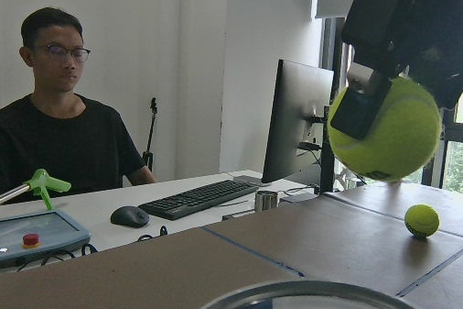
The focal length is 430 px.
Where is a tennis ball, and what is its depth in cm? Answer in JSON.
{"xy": [422, 220], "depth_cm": 84.7}
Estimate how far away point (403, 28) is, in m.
0.270
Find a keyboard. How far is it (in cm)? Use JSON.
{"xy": [184, 204], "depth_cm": 126.9}
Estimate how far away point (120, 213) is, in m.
1.119
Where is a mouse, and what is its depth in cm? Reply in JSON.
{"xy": [127, 215], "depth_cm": 111.3}
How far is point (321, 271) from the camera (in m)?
0.674
